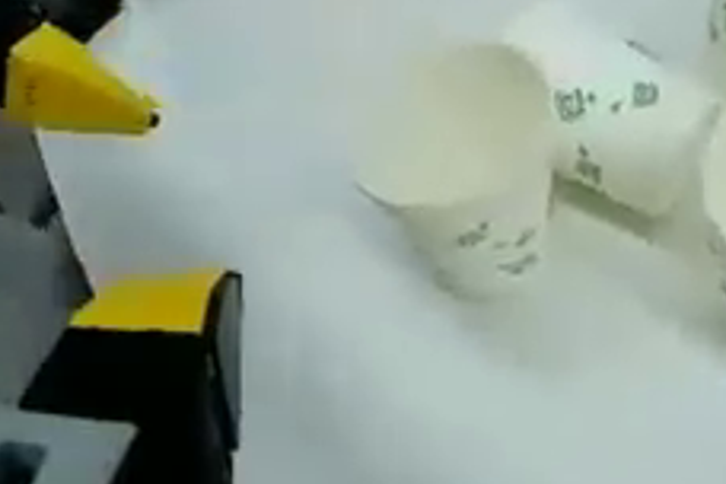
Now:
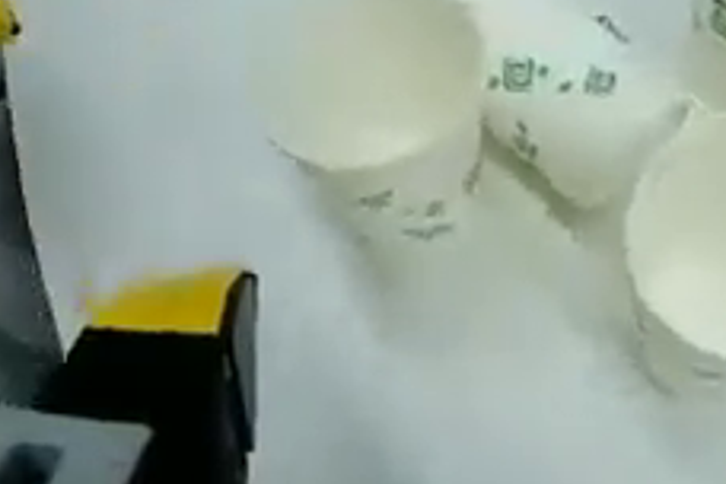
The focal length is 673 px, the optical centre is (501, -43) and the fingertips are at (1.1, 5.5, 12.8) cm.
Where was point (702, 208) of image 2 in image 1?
out of view
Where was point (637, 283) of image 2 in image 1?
out of view
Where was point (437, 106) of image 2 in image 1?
[512, 142]
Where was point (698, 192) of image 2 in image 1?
out of view
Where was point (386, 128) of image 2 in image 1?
[474, 165]
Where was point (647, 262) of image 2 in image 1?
out of view
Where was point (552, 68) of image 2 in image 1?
[599, 94]
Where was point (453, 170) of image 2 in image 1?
[537, 197]
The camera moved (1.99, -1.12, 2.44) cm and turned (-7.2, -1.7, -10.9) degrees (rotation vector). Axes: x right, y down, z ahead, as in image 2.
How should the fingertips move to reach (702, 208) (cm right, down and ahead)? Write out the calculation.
Same point in image 1: out of view, so can't triangulate
Depth by eye ≈ 15.3 cm
Right of the camera ≈ 5.0 cm
Down from the camera ≈ 6.2 cm
From the fingertips = (right, down, depth) - fingertips = (5.0, 6.2, 15.3) - (1.1, 5.5, 12.8) = (3.9, 0.7, 2.5) cm
Would the fingertips close on that exact spot? no
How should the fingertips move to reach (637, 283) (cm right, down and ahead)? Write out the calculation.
Same point in image 1: out of view, so can't triangulate
Depth by eye ≈ 13.9 cm
Right of the camera ≈ 3.1 cm
Down from the camera ≈ 7.5 cm
From the fingertips = (right, down, depth) - fingertips = (3.1, 7.5, 13.9) - (1.1, 5.5, 12.8) = (2.0, 2.0, 1.1) cm
Would the fingertips close on that exact spot? no
